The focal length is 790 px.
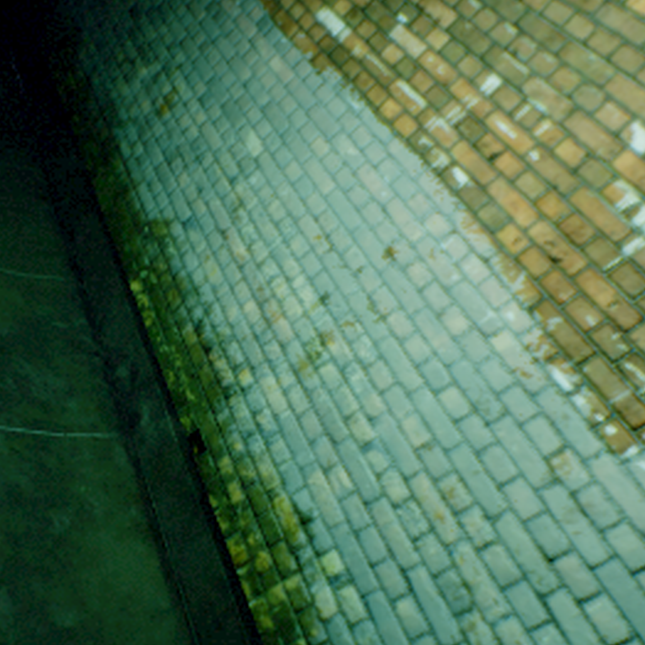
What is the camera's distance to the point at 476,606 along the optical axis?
2.82 meters

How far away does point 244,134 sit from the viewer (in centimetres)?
470

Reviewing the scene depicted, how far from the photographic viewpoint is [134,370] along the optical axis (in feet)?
13.4

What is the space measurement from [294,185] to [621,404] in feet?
6.72

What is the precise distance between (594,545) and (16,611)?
79.8 inches

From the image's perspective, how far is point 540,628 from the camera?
2.70 meters

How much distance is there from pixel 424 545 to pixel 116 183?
3.31 metres

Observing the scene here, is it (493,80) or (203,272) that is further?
(203,272)

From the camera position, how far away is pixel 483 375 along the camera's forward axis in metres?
3.22

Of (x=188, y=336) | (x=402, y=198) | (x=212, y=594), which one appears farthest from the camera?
(x=188, y=336)

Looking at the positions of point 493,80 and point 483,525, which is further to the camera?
point 493,80

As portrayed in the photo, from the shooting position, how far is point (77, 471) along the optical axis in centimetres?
346

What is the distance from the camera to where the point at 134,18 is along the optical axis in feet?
20.0

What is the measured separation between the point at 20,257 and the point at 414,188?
7.59 ft

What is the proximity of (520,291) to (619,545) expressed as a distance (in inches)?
40.9

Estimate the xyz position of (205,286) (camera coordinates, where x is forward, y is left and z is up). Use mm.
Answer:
(4270, 661, 188)

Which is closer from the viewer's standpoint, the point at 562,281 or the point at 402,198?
the point at 562,281

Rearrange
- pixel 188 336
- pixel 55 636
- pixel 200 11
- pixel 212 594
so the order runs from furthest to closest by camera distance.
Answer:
pixel 200 11
pixel 188 336
pixel 212 594
pixel 55 636

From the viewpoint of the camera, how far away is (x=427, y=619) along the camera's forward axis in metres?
2.88

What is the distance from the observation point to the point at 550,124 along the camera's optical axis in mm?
3587

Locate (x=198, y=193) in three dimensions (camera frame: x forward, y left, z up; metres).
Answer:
(4.68, 0.77, 0.76)

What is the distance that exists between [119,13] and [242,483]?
172 inches

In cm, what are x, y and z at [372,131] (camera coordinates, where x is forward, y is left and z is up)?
(415, -21, 94)
